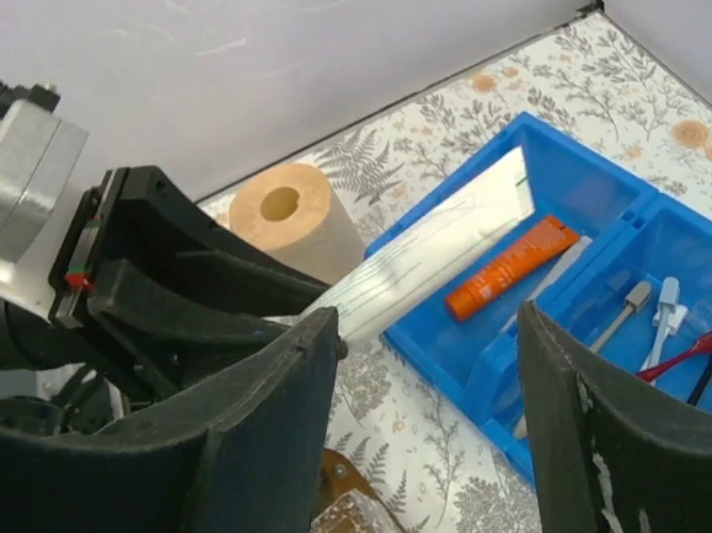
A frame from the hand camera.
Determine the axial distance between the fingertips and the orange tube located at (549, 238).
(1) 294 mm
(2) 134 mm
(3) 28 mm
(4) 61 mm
(1)
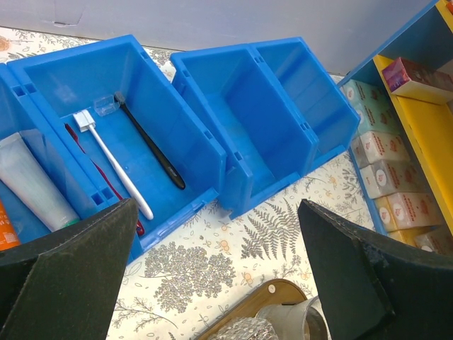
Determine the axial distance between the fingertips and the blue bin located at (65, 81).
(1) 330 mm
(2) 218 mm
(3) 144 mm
(2)
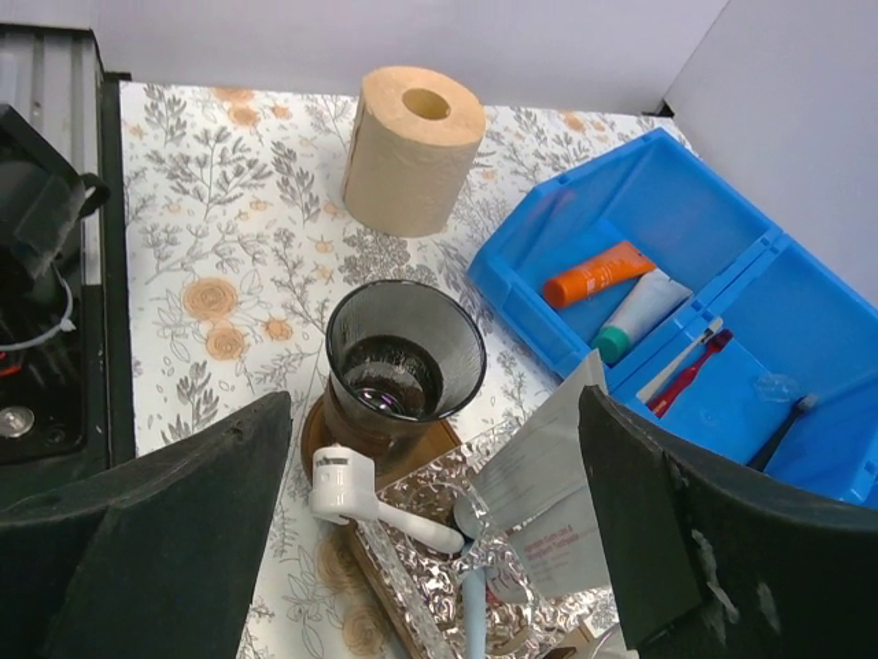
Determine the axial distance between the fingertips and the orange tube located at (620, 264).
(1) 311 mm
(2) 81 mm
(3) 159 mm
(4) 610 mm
(1)
